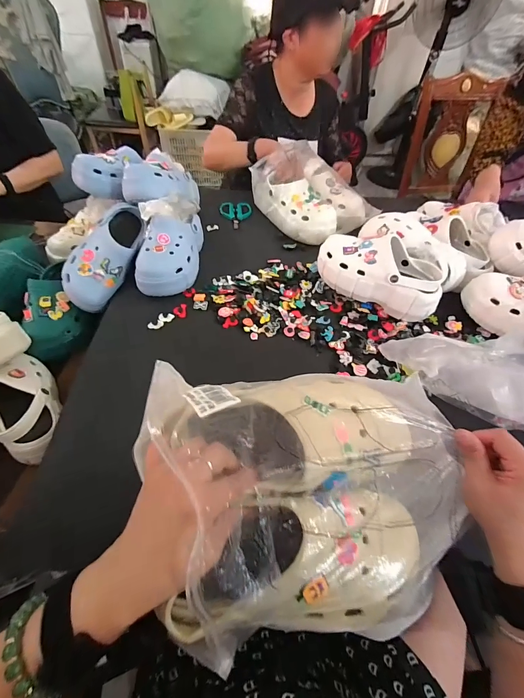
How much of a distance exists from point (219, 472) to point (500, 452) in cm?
27.8

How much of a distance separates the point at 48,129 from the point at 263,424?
145.8cm

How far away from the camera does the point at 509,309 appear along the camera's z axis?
597mm

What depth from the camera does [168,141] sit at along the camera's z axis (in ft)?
7.549

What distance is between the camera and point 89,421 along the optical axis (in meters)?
0.510

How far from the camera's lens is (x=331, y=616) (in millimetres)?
272

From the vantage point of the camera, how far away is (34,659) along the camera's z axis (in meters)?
0.211

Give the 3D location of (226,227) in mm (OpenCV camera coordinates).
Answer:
(-94, -325, 855)

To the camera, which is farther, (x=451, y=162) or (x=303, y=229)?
(x=451, y=162)

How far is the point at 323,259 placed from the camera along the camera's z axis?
68.2 cm

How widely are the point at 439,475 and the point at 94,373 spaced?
0.509 m

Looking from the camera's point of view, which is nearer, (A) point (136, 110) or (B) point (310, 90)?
(B) point (310, 90)

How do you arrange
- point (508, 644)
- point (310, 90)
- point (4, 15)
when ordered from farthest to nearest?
point (4, 15) > point (310, 90) > point (508, 644)

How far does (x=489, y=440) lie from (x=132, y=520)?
349mm

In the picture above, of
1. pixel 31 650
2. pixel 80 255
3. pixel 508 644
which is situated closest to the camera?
pixel 31 650

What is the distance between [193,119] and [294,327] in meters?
2.278

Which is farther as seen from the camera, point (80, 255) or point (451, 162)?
point (451, 162)

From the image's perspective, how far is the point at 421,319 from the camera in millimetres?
646

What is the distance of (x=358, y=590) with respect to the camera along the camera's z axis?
273mm

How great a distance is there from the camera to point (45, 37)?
6.139 ft

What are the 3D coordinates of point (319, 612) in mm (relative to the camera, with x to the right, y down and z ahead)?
(48, 221, 269)

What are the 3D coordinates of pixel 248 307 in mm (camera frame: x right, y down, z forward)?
(-28, -85, 656)

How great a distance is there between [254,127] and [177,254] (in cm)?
63.5
